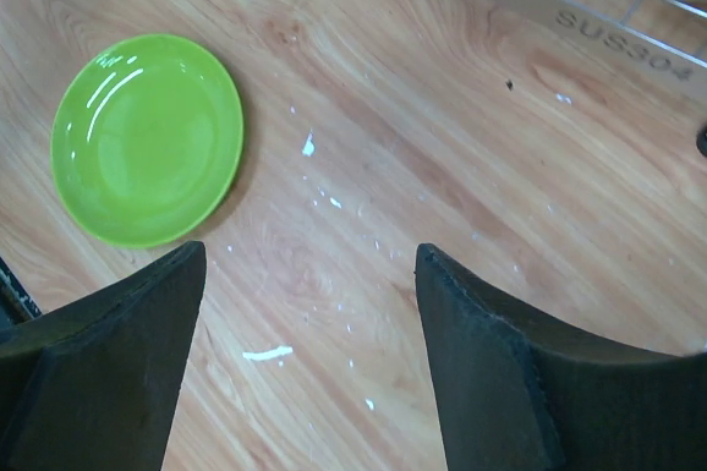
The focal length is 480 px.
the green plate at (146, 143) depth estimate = 34.0 cm.
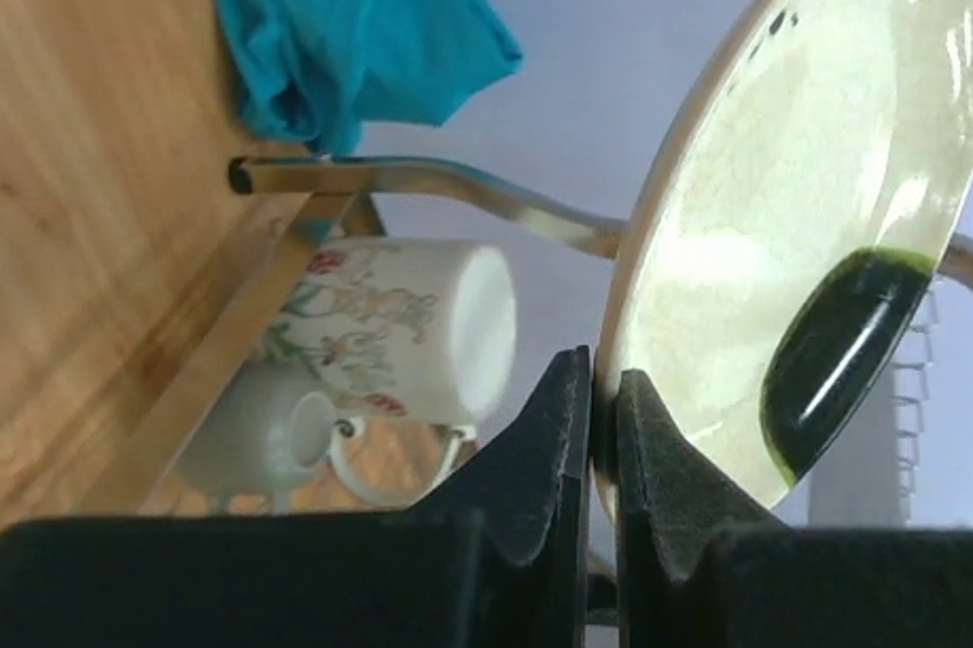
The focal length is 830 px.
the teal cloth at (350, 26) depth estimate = 46.5 cm.
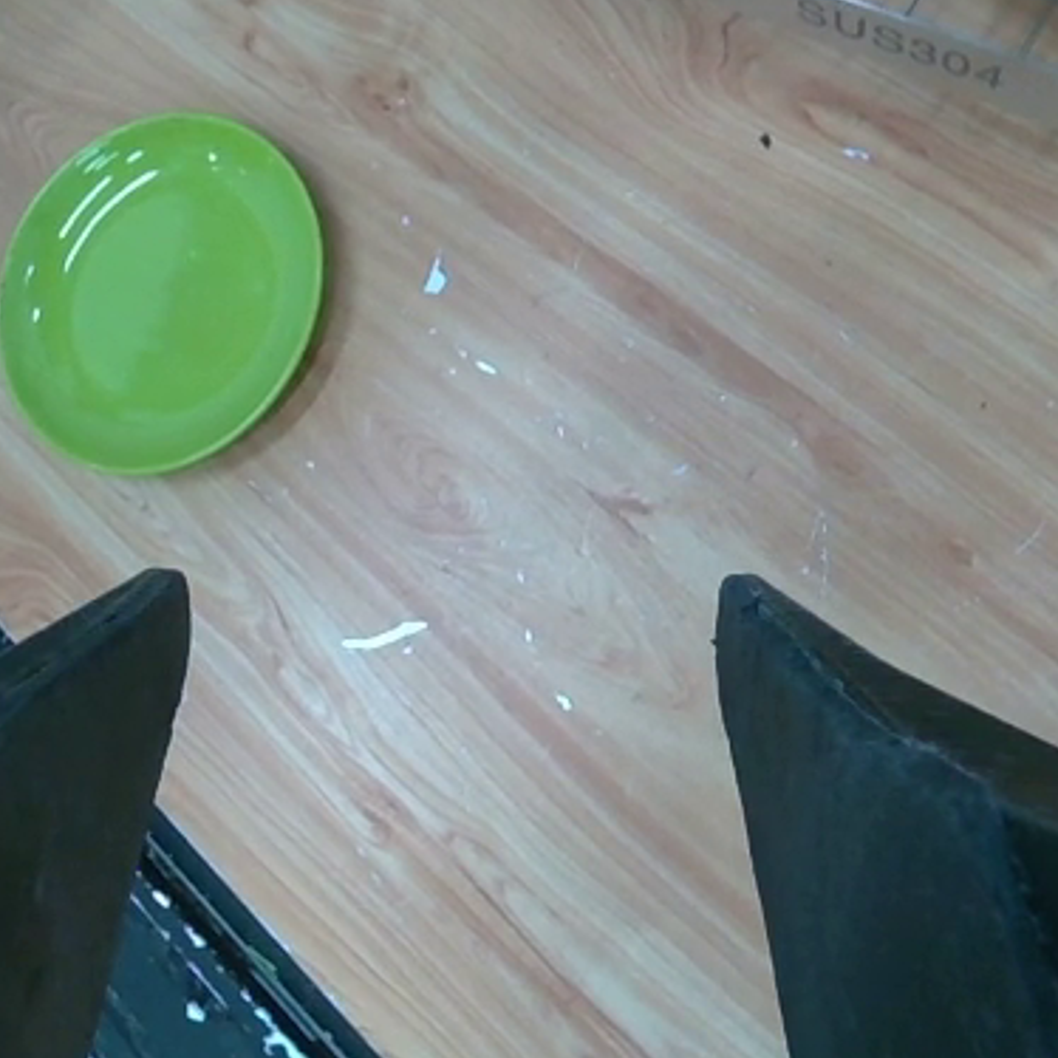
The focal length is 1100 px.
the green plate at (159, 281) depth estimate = 45.6 cm.
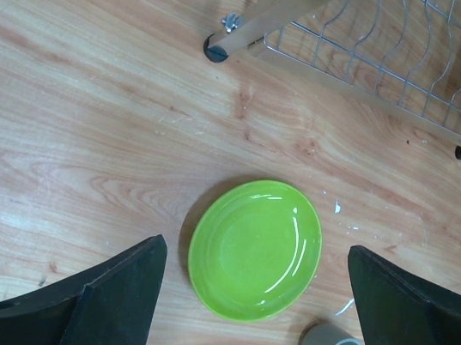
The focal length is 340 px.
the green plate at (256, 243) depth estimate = 35.2 cm.
